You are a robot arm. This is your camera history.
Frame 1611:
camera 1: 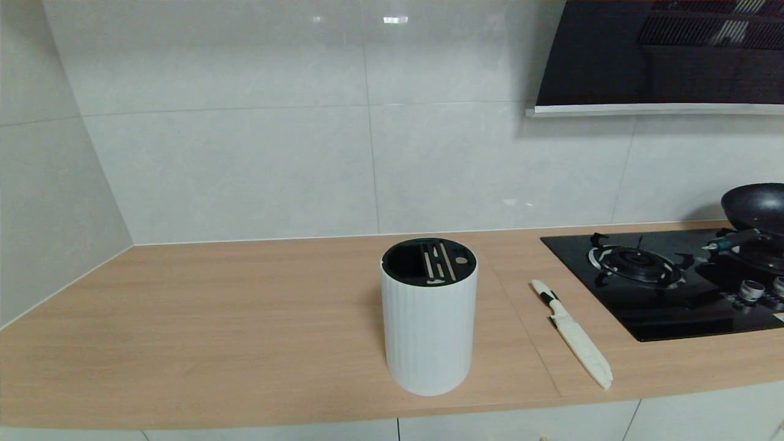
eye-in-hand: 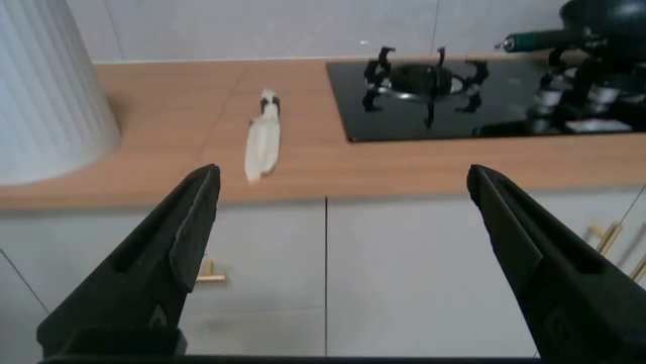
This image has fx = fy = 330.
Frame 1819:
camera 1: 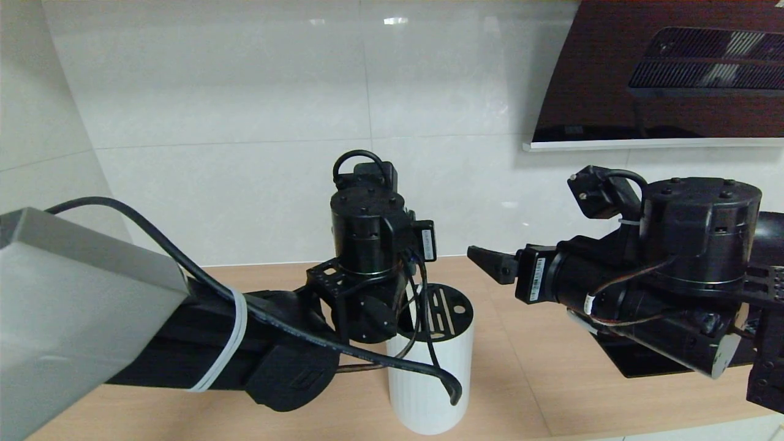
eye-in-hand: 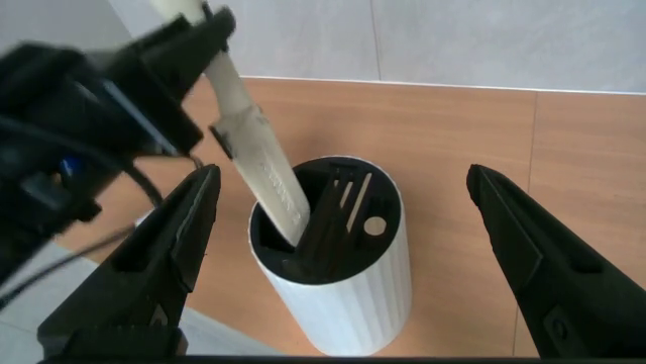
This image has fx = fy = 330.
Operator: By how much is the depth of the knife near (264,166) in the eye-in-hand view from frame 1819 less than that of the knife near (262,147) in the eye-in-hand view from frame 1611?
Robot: 8.8cm
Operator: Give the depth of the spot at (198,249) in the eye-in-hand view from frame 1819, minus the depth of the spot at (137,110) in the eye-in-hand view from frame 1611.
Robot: -38.8cm
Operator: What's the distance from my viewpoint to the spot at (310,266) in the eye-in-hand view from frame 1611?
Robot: 48.4cm
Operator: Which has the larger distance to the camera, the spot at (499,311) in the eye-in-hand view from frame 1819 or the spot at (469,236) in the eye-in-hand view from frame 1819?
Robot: the spot at (469,236) in the eye-in-hand view from frame 1819
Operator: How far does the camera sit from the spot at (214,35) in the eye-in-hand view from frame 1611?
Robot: 81.0cm
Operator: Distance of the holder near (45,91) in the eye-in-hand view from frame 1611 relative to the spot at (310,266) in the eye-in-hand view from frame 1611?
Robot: 38.0cm
